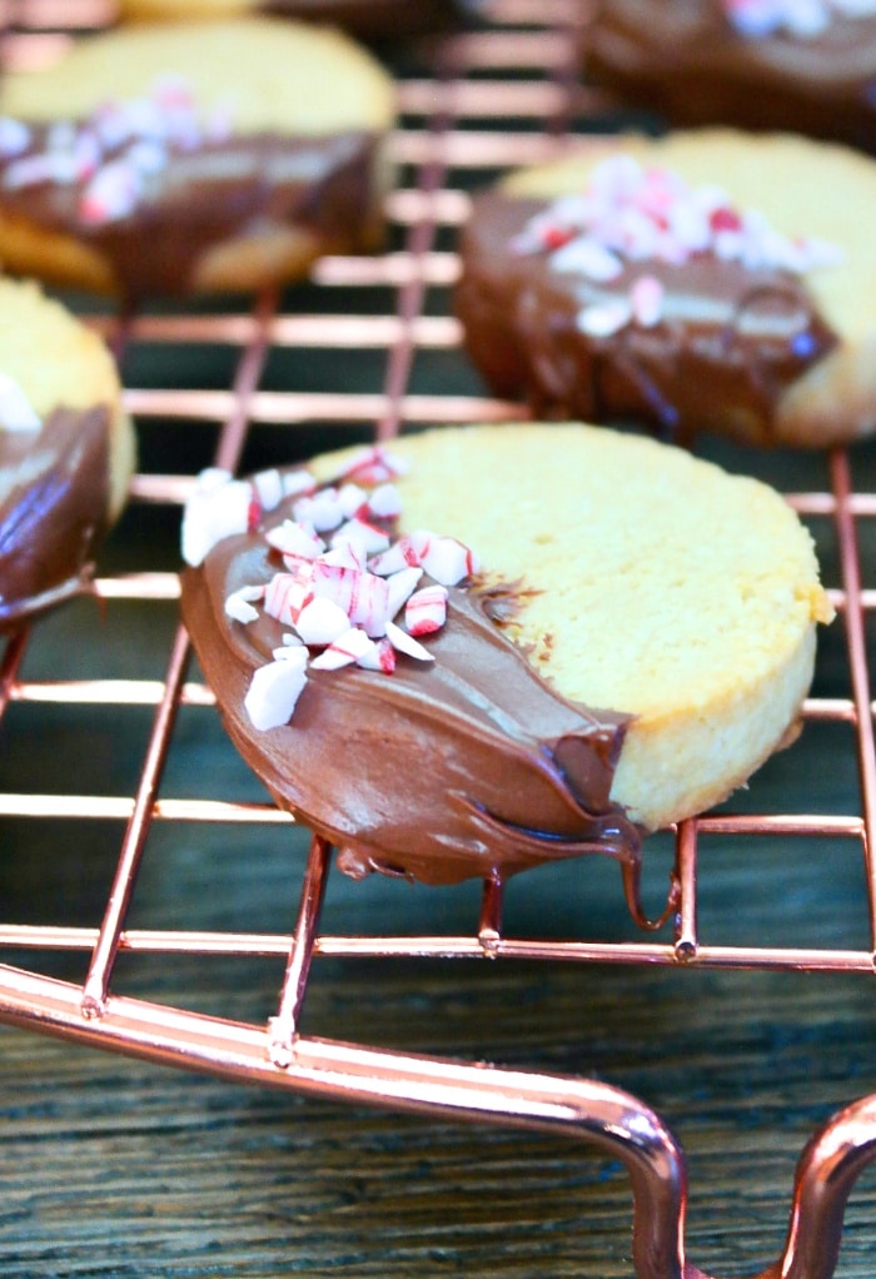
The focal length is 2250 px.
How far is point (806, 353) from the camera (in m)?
0.220
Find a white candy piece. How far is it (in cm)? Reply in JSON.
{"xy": [214, 514], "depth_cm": 19.8}
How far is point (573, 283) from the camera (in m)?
0.226
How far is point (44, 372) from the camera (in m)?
0.212
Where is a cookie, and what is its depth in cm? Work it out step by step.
Pixel: (499, 638)
Opposite edges: (197, 643), (811, 638)
Apparent size = √((811 − 197)² + (643 − 638)²) = 614 px
Real size ≈ 5.1 cm
Distance = focal length × real size / apparent size = 2250 × 5.1 / 614 = 18.7 cm
